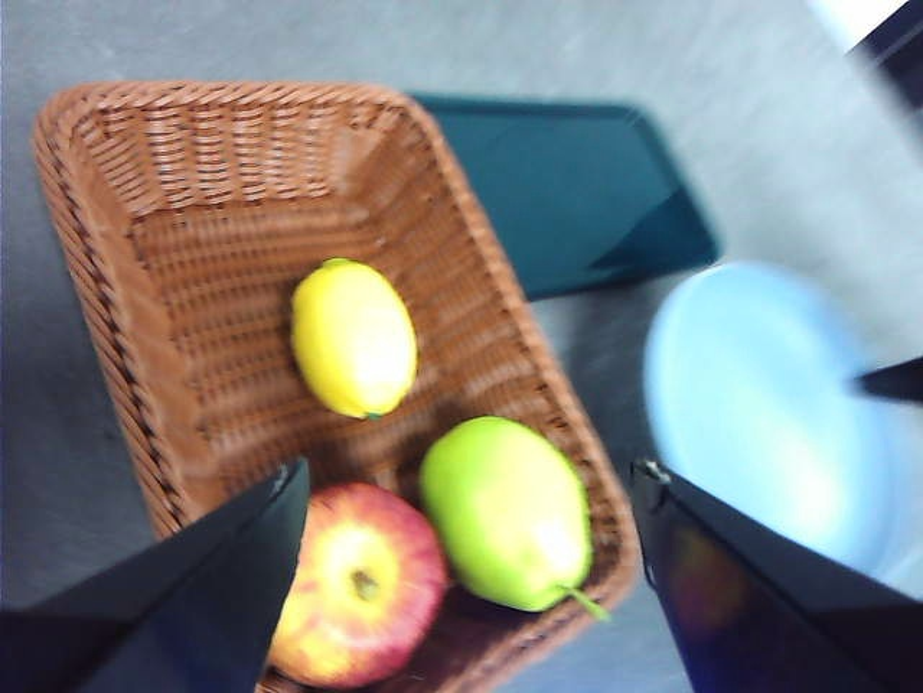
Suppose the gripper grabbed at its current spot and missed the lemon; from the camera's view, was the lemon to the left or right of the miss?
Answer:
left
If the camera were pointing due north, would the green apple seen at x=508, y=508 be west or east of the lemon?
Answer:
east
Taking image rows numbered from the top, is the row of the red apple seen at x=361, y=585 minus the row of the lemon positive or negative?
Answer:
positive
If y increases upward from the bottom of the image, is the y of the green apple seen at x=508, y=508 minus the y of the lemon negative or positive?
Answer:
negative
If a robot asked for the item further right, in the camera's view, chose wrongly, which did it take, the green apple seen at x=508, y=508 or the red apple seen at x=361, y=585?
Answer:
the red apple
